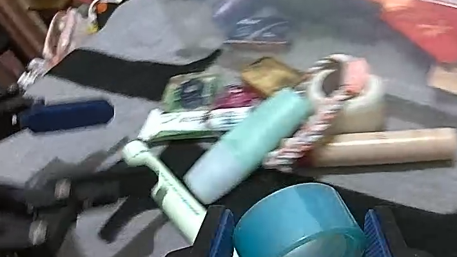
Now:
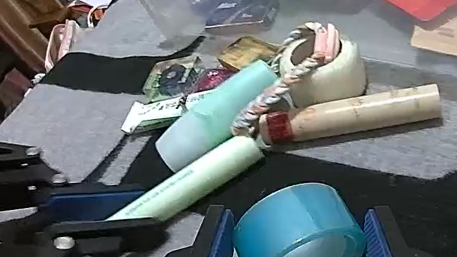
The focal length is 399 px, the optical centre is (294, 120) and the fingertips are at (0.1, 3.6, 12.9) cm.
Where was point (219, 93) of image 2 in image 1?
[251, 121]
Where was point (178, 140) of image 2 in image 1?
[212, 169]
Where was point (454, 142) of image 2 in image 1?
out of view
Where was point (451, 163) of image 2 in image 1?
out of view
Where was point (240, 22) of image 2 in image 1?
[261, 40]
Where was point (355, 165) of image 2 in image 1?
[370, 195]
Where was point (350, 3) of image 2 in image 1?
[371, 34]
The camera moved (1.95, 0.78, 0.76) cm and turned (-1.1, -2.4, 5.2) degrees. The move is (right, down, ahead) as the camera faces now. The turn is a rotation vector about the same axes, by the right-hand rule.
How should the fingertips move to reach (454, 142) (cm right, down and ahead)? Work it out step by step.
Same point in image 1: out of view, so can't triangulate
Depth by eye: about 16.1 cm
Right of the camera: about 6.8 cm
Down from the camera: about 0.9 cm
From the fingertips = (right, down, depth) - fingertips = (6.8, 0.9, 16.1) - (0.1, 3.6, 12.9) = (6.7, -2.7, 3.2) cm
Between the fingers? no
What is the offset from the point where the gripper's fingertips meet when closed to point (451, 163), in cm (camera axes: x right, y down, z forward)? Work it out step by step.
Same point in image 1: out of view, so can't triangulate
Depth by eye: about 15.6 cm
Right of the camera: about 6.5 cm
Down from the camera: about 1.8 cm
From the fingertips = (right, down, depth) - fingertips = (6.5, 1.8, 15.6) - (0.1, 3.6, 12.9) = (6.4, -1.8, 2.7) cm
Between the fingers? no
